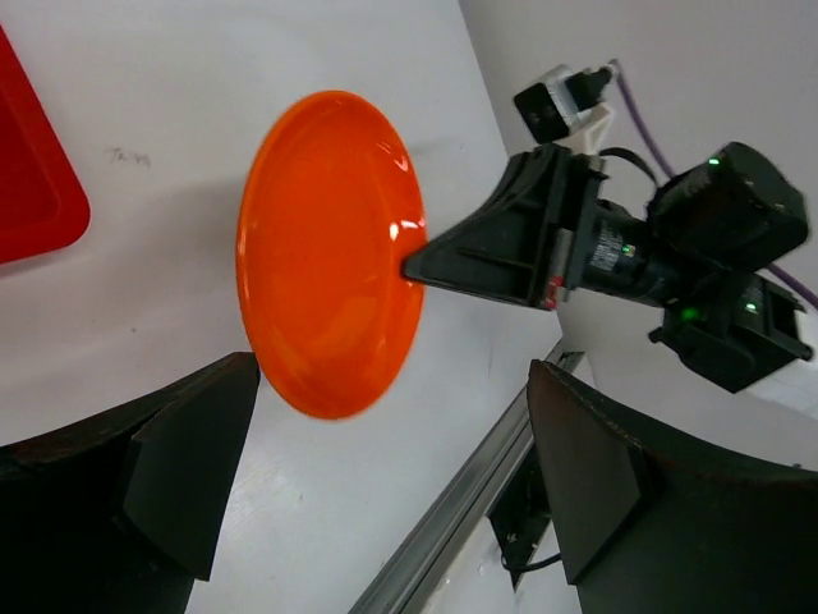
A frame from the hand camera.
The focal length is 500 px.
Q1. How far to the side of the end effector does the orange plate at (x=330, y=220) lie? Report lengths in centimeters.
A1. Maybe 3.4 cm left.

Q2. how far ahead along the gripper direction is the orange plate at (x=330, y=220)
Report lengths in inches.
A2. About 4.3 in.

